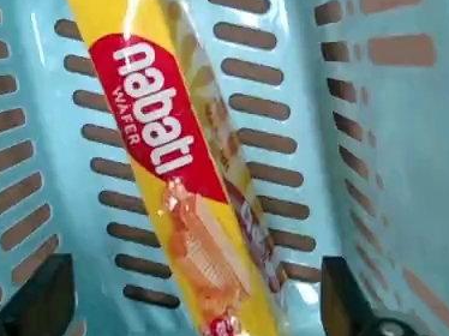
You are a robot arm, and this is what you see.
| distance, fingertips to the yellow wafer box @ column 173, row 219 | 0.04 meters |
